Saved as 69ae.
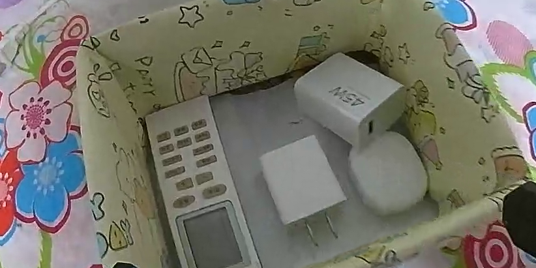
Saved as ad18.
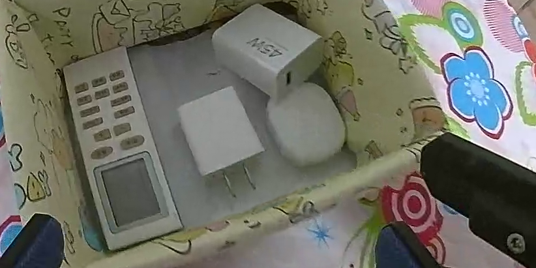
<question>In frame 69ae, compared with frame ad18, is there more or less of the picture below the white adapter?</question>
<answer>Less</answer>
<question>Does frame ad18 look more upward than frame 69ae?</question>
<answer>No</answer>
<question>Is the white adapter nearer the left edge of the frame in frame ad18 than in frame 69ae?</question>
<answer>Yes</answer>
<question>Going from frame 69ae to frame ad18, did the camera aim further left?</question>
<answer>No</answer>
